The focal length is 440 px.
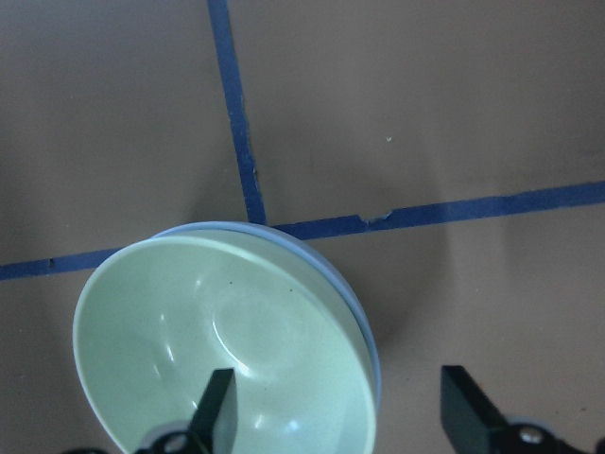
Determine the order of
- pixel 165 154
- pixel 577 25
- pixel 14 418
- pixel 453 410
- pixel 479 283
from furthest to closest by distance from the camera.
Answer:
pixel 14 418, pixel 165 154, pixel 479 283, pixel 577 25, pixel 453 410

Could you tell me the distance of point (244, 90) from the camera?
0.222 meters

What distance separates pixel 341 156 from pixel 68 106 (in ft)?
0.513

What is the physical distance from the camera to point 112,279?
0.186 m

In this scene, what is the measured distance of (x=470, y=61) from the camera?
0.197 meters

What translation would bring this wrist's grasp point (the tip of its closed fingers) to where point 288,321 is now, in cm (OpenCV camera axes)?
(-2.0, -1.0, 6.3)

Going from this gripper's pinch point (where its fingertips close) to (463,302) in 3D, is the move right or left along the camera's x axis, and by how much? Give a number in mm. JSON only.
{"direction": "right", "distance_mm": 68}

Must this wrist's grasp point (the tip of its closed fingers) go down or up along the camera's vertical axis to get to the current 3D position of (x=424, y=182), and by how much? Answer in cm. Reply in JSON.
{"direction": "up", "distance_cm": 7.9}

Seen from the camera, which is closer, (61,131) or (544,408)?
(544,408)

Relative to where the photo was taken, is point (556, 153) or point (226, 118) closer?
point (556, 153)

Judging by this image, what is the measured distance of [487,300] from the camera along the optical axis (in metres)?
0.218

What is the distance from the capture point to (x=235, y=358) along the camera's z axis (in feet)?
0.773

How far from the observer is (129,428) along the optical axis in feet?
0.692

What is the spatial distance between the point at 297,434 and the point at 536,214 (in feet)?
0.510

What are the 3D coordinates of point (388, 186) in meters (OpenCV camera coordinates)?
(0.042, -0.020, 0.217)

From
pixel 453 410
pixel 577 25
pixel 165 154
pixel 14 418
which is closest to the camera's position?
pixel 453 410

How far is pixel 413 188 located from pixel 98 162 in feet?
0.571

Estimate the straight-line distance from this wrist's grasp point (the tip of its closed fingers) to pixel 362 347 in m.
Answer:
0.016

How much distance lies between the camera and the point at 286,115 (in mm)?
220

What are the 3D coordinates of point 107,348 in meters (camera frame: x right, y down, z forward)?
(-0.092, 0.057, 0.205)

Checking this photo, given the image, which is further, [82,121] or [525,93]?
[82,121]

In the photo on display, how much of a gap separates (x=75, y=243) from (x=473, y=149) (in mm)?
229

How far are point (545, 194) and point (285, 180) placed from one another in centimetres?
12.4

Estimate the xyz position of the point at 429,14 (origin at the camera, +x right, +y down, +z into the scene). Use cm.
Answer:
(5.6, -9.5, 19.6)

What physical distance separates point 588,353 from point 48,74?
31.8 cm

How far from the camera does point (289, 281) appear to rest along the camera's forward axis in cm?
15.0

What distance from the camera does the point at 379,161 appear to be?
215 mm
